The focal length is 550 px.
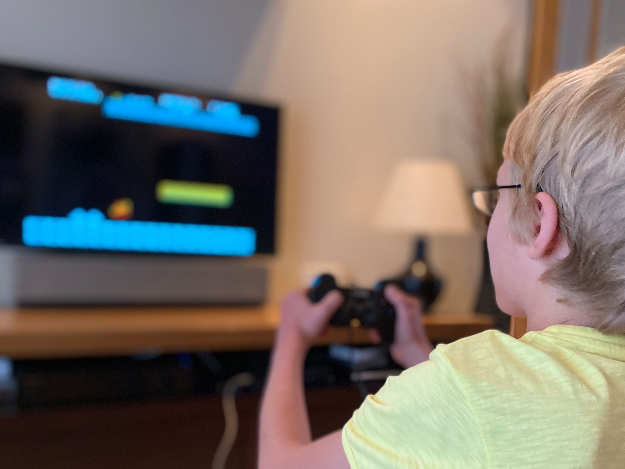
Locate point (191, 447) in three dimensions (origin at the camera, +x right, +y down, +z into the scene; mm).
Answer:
(-301, 531, 1376)

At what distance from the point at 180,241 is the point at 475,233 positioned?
1.06m

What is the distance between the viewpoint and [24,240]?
1486mm

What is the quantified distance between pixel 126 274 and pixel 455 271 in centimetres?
123

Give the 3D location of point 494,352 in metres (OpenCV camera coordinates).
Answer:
(0.13, 0.08, 0.39)

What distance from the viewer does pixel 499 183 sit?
50 centimetres

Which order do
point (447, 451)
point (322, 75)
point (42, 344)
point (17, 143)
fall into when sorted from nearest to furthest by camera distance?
1. point (447, 451)
2. point (42, 344)
3. point (17, 143)
4. point (322, 75)

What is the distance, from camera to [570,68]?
3.18 ft

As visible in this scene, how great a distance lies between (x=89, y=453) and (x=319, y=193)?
1.07 m

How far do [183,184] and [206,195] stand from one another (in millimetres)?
72

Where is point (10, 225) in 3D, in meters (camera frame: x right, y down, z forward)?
(-0.79, -0.02, 1.47)

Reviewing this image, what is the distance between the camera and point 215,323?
141cm

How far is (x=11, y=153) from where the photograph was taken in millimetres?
1462

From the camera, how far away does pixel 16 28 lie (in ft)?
5.11

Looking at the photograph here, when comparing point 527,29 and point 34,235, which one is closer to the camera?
point 34,235

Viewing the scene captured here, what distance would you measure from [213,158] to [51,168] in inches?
17.4

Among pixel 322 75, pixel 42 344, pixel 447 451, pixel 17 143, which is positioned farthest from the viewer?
pixel 322 75

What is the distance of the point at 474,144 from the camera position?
2.12m

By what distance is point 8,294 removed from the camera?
159cm

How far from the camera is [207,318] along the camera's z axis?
1.48 m

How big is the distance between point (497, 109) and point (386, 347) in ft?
4.87

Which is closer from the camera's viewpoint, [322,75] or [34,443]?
[34,443]

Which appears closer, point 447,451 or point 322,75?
point 447,451
